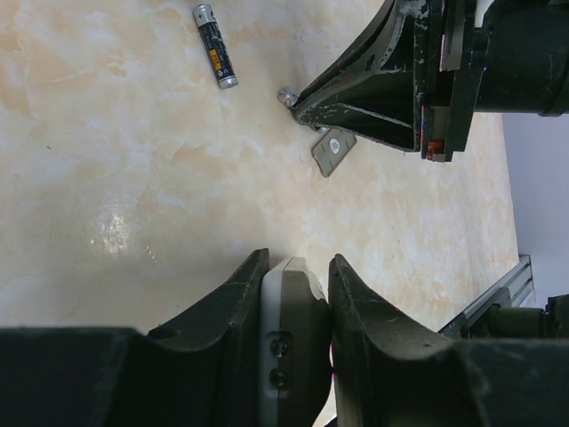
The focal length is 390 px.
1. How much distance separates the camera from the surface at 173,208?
18.6 cm
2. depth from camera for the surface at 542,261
72.5 cm
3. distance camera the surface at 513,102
17.1 cm
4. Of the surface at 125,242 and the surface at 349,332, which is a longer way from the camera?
the surface at 125,242
